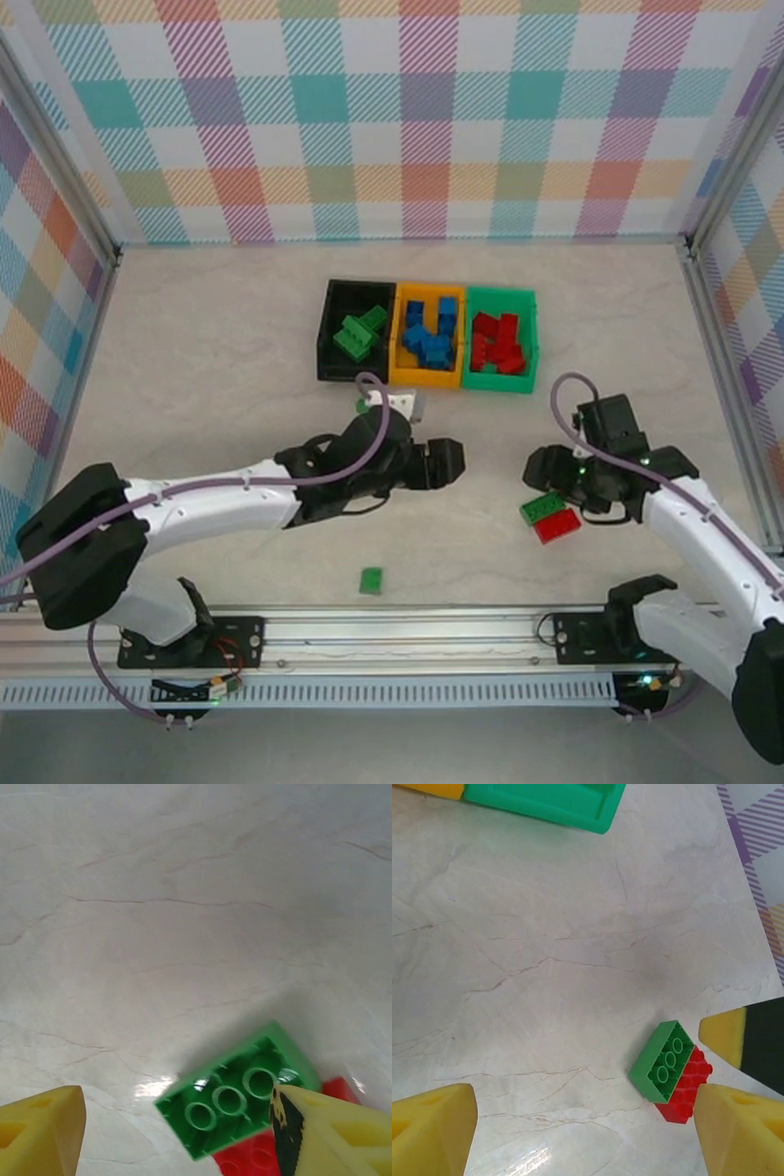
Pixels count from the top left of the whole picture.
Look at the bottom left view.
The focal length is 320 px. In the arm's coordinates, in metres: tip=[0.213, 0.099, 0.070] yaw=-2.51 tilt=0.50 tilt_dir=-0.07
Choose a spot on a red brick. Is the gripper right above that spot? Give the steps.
Red brick: at (257, 1158)
Going straight down, the gripper lands at: (227, 1039)
Offset right in the image ≈ 0.018 m
Offset up in the image ≈ -0.043 m
Image right, in the arm's axes = (cos(yaw), sin(yaw)) = (cos(-2.51), sin(-2.51)) = (-0.807, -0.590)
Image up, in the arm's axes = (-sin(yaw), cos(yaw)) = (0.590, -0.807)
Move = offset right · image right + offset up · image up = 0.018 · (-0.807, -0.590) + (-0.043) · (0.590, -0.807) = (-0.040, 0.024) m
Goal = tip + move = (0.213, 0.099) + (-0.040, 0.024) = (0.173, 0.123) m
Distance to move = √((-0.040)² + 0.024²) = 0.047 m
Lined up (within 0.02 m)? 0.047 ≥ 0.02, so no
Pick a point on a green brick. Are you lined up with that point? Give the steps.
Green brick: at (237, 1099)
Going straight down, the gripper lands at: (227, 1039)
Offset right in the image ≈ 0.008 m
Offset up in the image ≈ -0.021 m
Image right, in the arm's axes = (cos(yaw), sin(yaw)) = (cos(-2.51), sin(-2.51)) = (-0.807, -0.590)
Image up, in the arm's axes = (-sin(yaw), cos(yaw)) = (0.590, -0.807)
Move = offset right · image right + offset up · image up = 0.008 · (-0.807, -0.590) + (-0.021) · (0.590, -0.807) = (-0.019, 0.012) m
Goal = tip + move = (0.213, 0.099) + (-0.019, 0.012) = (0.194, 0.111) m
Distance to move = √((-0.019)² + 0.012²) = 0.022 m
Lined up (within 0.02 m)? 0.022 ≥ 0.02, so no
